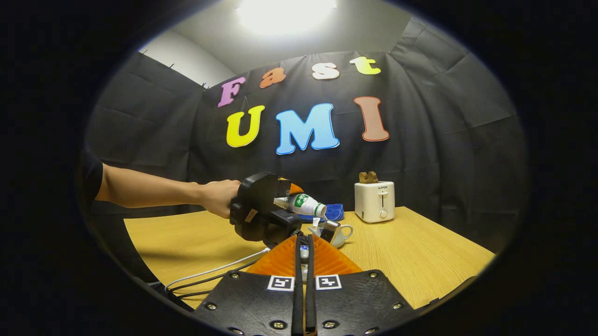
### What distance separates the spot at (298, 131) from the camera in centimetres?
81.2 cm.

### camera to the spot at (395, 223) distance pls
I need it in centimetres.
42.1 cm.

### Can you tell how far the spot at (354, 143) is from the camera in centimetres?
73.6 cm.

### Find which of the spot at (186, 193) and the spot at (192, 129) lies farther from the camera.
The spot at (192, 129).

### How much distance separates the camera from the spot at (387, 199) in centimetres?
45.7 cm.

